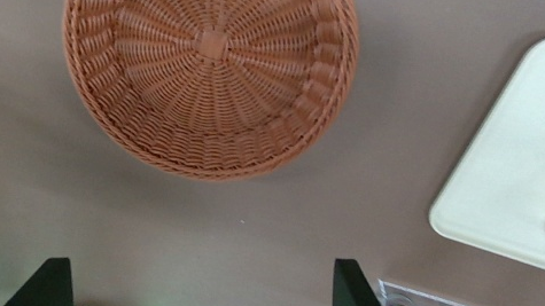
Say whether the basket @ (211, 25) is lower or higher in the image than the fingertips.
Higher.

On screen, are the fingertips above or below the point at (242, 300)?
Above.

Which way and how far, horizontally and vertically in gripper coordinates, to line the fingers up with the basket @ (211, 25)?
Left 1.5 cm, up 10.2 cm.

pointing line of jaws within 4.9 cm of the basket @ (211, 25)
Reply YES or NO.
NO

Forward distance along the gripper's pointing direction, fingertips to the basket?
Approx. 32.8 cm.

